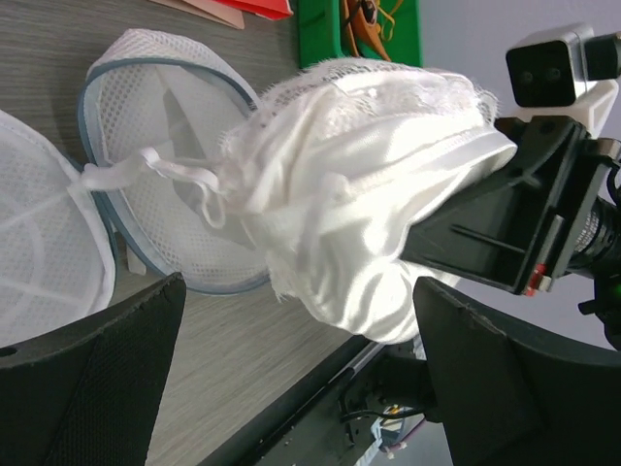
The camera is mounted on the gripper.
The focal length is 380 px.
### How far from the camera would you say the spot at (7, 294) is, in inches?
8 in

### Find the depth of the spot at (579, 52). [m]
0.22 m

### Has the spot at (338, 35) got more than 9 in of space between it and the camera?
yep

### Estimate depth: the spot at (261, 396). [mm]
360 mm

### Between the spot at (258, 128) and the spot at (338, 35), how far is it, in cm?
31 cm

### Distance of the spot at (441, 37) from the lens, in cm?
67 cm

